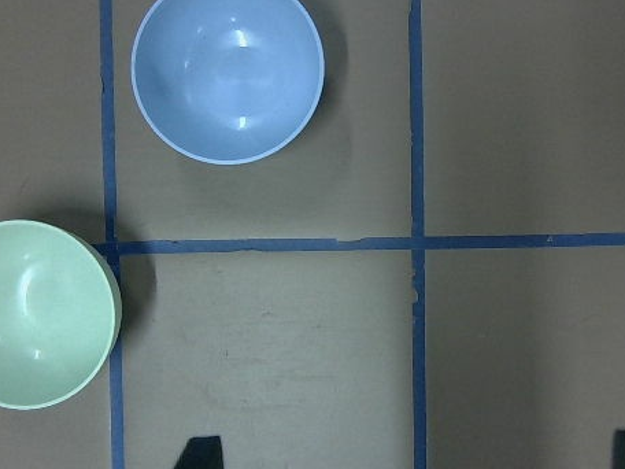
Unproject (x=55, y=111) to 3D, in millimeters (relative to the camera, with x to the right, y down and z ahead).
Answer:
(-203, -97, 519)

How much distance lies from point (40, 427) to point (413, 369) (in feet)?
1.001

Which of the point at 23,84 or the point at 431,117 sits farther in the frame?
the point at 23,84

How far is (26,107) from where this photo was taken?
521 millimetres

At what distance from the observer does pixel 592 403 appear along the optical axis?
19.18 inches

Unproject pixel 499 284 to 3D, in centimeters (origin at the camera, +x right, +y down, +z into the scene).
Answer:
(14.7, 3.9, 49.0)

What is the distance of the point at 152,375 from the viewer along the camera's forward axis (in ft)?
1.720

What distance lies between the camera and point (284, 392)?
51.2 centimetres

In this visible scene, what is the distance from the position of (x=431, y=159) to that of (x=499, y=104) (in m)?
0.068

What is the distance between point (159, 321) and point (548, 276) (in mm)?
310

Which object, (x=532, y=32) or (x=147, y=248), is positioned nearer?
(x=532, y=32)

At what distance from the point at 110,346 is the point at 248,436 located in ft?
0.436

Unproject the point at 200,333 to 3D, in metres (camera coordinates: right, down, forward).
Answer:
(-0.088, 0.079, 0.517)

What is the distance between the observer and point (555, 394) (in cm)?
49.0

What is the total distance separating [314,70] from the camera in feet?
1.486

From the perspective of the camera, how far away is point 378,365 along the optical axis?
0.503m

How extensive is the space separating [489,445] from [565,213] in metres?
0.192

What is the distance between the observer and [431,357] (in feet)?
1.635

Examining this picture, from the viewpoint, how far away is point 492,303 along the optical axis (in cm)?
49.1

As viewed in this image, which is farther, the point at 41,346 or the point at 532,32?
the point at 41,346

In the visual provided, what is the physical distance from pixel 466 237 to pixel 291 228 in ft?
0.453
